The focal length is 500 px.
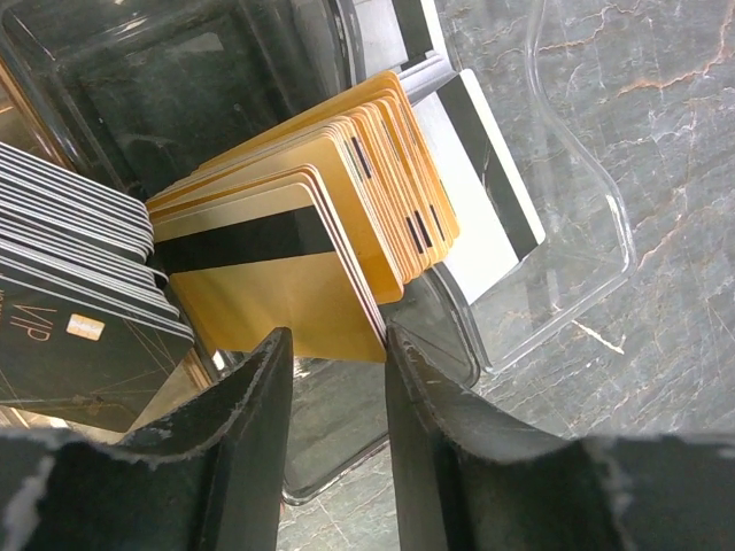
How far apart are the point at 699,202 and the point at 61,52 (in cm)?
33.7

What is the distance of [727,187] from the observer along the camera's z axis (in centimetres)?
31.4

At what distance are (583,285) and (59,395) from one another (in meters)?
0.256

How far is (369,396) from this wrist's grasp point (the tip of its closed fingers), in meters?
0.097

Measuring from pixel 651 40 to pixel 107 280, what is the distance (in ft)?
0.939

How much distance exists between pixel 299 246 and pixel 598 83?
0.206 m

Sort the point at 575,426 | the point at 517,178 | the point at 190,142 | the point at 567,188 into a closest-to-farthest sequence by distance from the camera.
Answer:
the point at 190,142 < the point at 517,178 < the point at 567,188 < the point at 575,426

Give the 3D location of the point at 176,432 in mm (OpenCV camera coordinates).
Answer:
(-29, 24, 73)

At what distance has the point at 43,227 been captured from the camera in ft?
0.374

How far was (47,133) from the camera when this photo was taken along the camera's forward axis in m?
0.112

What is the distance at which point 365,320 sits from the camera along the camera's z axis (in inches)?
5.18

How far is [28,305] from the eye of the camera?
0.402 feet

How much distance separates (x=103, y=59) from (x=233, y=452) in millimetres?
156

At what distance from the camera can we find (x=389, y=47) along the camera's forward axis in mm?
199

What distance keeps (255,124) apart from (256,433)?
0.138 m

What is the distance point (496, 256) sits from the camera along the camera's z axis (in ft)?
0.725

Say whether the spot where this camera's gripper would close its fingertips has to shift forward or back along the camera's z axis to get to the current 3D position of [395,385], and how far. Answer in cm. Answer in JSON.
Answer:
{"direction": "back", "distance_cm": 3.2}

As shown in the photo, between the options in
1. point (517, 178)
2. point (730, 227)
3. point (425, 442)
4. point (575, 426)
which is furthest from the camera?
point (730, 227)

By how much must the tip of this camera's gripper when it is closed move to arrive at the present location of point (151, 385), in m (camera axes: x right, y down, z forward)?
(-0.060, 0.016, 0.006)

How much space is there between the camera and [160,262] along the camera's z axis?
6.20 inches

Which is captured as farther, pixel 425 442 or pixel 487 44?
pixel 487 44

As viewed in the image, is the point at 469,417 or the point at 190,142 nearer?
the point at 469,417

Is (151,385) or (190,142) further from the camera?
(190,142)

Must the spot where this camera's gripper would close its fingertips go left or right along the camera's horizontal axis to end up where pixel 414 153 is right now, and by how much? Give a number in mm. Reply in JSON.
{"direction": "right", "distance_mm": 23}

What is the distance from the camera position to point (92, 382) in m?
0.154

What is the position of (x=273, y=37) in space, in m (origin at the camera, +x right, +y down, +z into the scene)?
(-0.036, -0.090, 0.187)

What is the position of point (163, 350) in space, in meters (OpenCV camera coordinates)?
(-0.059, 0.022, 0.141)
